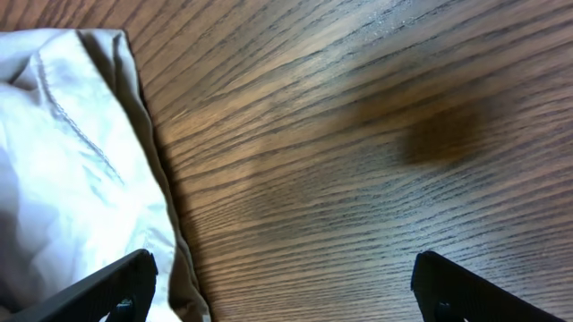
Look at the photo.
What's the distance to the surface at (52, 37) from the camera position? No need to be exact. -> Maybe 166 millimetres.
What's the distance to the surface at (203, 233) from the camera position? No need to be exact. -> Maybe 182 millimetres.
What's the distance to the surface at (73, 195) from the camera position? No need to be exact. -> Maybe 205 millimetres.
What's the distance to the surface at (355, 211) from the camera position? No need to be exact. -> Maybe 143 millimetres.
